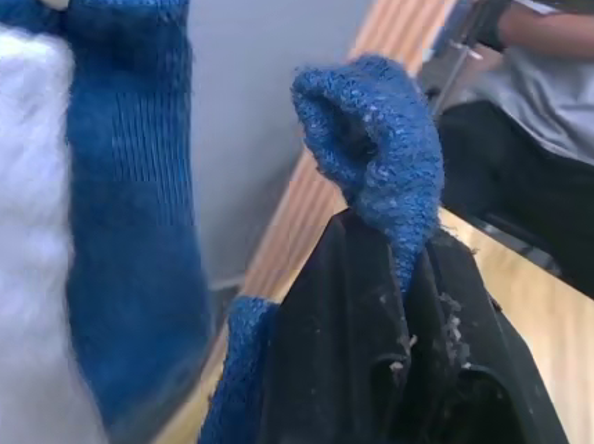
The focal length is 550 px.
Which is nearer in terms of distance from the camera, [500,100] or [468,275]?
[468,275]

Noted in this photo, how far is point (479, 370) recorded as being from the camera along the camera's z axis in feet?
0.199

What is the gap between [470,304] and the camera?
68 millimetres

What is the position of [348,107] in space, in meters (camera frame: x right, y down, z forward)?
(0.008, -0.018, 0.084)

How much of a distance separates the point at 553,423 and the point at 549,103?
0.925 meters

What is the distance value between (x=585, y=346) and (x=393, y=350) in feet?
1.501

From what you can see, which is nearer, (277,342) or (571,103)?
(277,342)

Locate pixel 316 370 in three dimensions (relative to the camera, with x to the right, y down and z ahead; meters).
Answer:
(0.002, 0.016, 0.061)

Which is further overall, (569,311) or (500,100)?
(500,100)

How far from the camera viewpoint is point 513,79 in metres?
0.897

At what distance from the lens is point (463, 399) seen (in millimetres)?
61

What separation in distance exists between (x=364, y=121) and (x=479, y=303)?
32mm

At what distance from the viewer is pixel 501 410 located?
59mm

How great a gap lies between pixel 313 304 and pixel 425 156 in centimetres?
2.8

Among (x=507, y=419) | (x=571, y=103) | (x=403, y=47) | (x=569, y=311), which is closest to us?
(x=507, y=419)

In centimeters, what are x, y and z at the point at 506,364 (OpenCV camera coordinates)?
(2.4, 1.7, 6.2)

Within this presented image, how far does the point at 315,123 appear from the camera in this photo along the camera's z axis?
0.090m

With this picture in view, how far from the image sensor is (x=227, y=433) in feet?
0.262

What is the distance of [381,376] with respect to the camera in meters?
0.061

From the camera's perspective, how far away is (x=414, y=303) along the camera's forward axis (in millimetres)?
71

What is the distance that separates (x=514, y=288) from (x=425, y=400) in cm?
45.6

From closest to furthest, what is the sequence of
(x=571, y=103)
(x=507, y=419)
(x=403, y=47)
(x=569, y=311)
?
(x=507, y=419) < (x=403, y=47) < (x=569, y=311) < (x=571, y=103)

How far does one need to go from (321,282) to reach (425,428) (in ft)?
0.072
